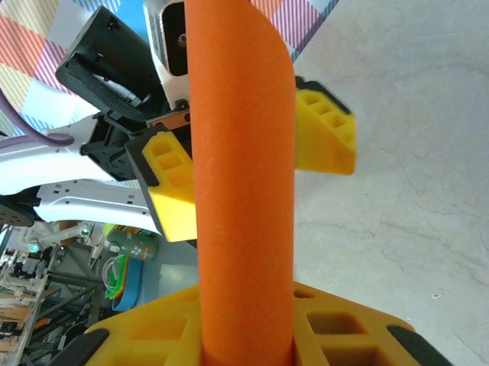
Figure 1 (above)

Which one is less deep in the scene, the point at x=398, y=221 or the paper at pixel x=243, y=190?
The paper at pixel x=243, y=190

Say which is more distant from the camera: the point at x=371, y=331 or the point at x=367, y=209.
The point at x=367, y=209

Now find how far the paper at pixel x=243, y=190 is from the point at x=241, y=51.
0.025 metres

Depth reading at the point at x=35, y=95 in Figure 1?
0.611 metres

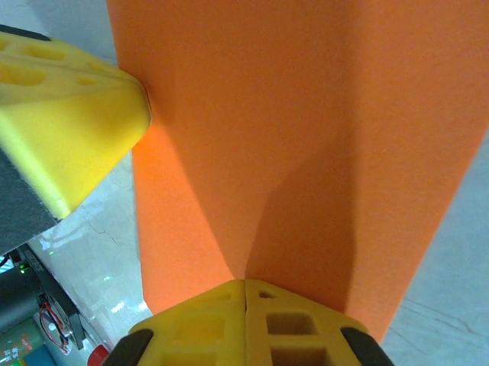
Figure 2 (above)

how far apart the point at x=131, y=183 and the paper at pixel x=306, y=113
0.087 metres

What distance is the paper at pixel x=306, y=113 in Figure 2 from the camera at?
0.060 metres

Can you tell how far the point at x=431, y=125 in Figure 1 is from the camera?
0.342 metres

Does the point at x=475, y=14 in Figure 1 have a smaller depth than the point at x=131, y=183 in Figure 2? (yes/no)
No

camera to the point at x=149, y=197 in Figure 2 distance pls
0.115 metres

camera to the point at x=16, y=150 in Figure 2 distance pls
0.064 metres

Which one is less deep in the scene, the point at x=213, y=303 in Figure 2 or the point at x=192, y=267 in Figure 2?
The point at x=213, y=303 in Figure 2

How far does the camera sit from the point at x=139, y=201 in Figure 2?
0.122 metres

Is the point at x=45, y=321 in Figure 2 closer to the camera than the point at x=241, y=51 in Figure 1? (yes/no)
No

